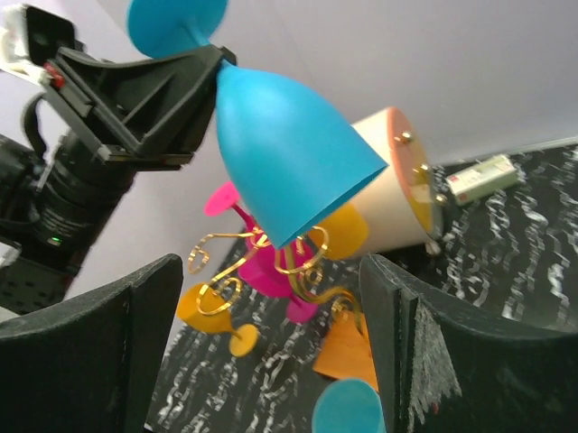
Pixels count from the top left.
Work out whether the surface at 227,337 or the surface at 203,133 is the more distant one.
surface at 227,337

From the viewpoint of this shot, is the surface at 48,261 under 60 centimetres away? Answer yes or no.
yes

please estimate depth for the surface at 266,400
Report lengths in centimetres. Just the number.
64.0

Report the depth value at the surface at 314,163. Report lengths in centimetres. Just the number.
18.1

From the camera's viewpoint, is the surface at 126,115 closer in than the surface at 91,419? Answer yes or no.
no

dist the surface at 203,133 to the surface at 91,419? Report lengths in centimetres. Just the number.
20.7

